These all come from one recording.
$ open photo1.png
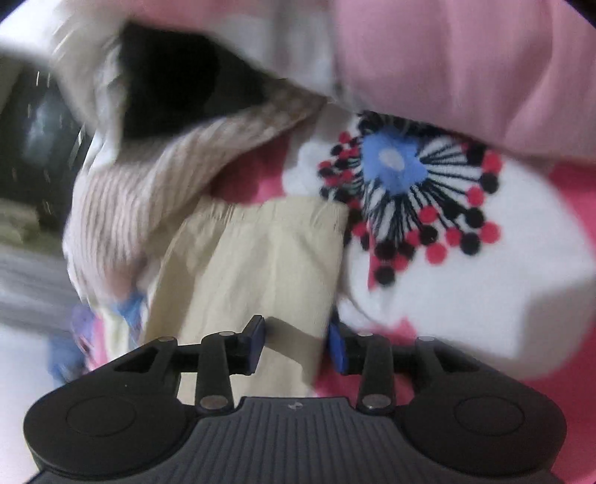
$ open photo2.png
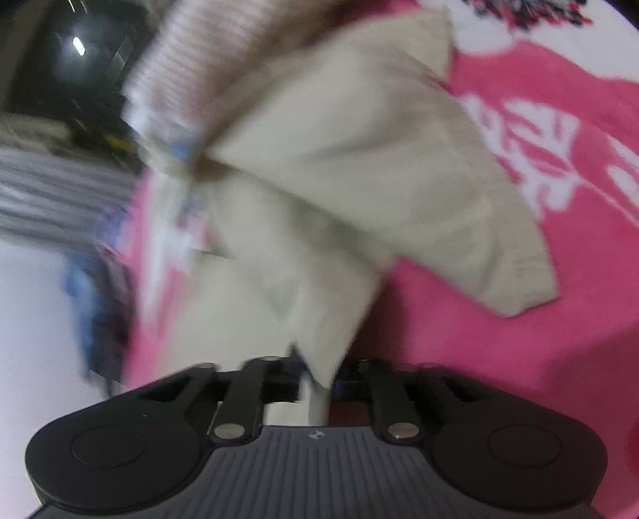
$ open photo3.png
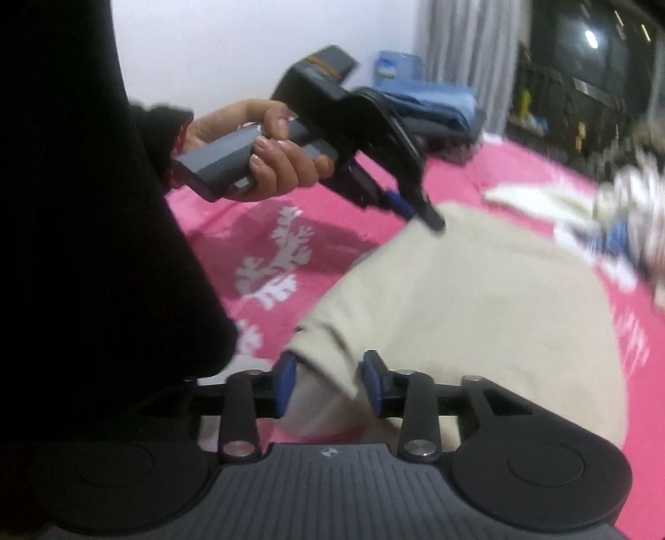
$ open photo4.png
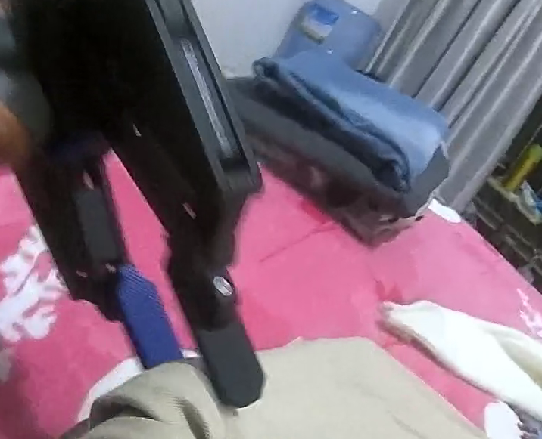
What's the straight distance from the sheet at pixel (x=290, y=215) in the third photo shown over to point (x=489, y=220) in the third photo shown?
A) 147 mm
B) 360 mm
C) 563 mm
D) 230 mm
D) 230 mm
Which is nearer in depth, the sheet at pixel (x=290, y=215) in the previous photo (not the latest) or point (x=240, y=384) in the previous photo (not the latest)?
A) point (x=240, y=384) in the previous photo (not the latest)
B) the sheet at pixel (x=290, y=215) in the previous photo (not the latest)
A) point (x=240, y=384) in the previous photo (not the latest)
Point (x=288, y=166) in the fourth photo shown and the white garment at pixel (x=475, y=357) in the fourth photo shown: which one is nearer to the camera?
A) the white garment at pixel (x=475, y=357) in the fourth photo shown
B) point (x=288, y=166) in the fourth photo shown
A) the white garment at pixel (x=475, y=357) in the fourth photo shown
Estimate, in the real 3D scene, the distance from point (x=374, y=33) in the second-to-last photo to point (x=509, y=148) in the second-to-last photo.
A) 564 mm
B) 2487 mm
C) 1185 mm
C) 1185 mm
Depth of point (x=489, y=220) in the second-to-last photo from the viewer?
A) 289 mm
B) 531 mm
A) 289 mm
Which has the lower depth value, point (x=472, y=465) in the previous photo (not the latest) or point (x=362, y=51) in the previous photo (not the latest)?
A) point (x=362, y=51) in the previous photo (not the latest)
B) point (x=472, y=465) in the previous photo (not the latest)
B) point (x=472, y=465) in the previous photo (not the latest)
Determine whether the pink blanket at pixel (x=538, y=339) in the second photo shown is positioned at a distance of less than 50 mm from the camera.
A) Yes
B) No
B) No
